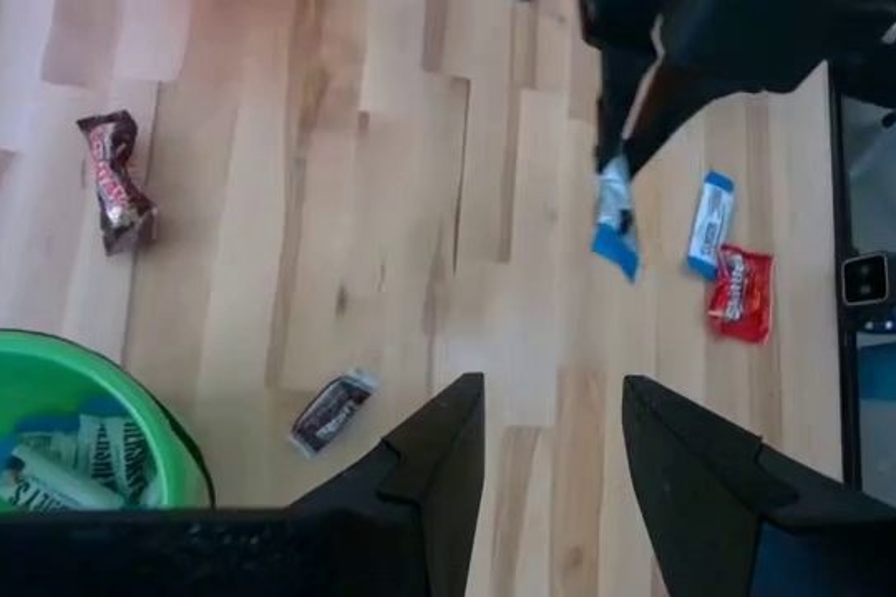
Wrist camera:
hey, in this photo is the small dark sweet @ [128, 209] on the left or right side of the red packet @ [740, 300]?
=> left
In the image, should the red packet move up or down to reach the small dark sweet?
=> up
